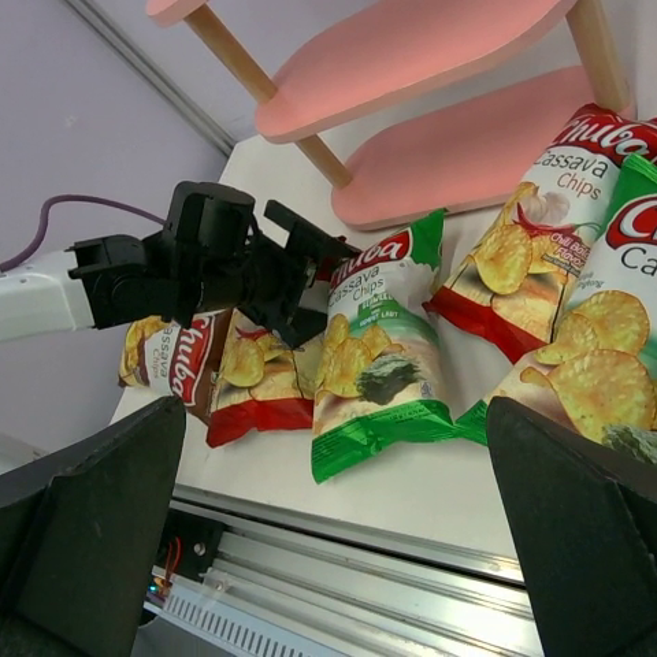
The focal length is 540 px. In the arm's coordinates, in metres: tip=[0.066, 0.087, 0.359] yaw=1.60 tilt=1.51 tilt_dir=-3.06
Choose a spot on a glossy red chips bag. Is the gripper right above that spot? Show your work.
Glossy red chips bag: pixel (505, 290)
Spot straight below the gripper: (619, 592)
Offset right in the picture ≈ -0.012 m
Offset up in the picture ≈ 0.237 m
Picture right, in the arm's axes = (cos(yaw), sin(yaw)) = (cos(1.60), sin(1.60)) = (-0.029, 1.000)
Picture up, in the arm's axes = (-sin(yaw), cos(yaw)) = (-1.000, -0.029)
Move = offset right × picture right + offset up × picture up = -0.012 × (-0.029, 1.000) + 0.237 × (-1.000, -0.029) = (-0.237, -0.019) m
Goal = tip + move = (0.066, 0.087) + (-0.237, -0.019) = (-0.171, 0.068) m
Distance to move = √((-0.237)² + (-0.019)²) = 0.238 m
Lined up (within 0.02 m)? 0.238 ≥ 0.02, so no
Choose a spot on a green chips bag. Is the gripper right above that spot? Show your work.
Green chips bag: pixel (378, 382)
Spot straight below the gripper: (619, 592)
Offset right in the picture ≈ -0.141 m
Offset up in the picture ≈ 0.182 m
Picture right, in the arm's axes = (cos(yaw), sin(yaw)) = (cos(1.60), sin(1.60)) = (-0.029, 1.000)
Picture up, in the arm's axes = (-sin(yaw), cos(yaw)) = (-1.000, -0.029)
Move = offset right × picture right + offset up × picture up = -0.141 × (-0.029, 1.000) + 0.182 × (-1.000, -0.029) = (-0.178, -0.146) m
Goal = tip + move = (0.066, 0.087) + (-0.178, -0.146) = (-0.112, -0.059) m
Distance to move = √((-0.178)² + (-0.146)²) = 0.230 m
Lined up (within 0.02 m)? 0.230 ≥ 0.02, so no
